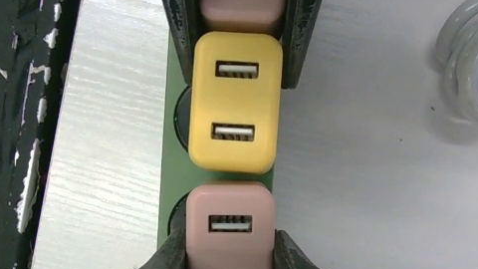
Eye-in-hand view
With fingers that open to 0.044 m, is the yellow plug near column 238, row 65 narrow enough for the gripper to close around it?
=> yes
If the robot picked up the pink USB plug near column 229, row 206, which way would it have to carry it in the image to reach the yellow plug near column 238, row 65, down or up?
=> up
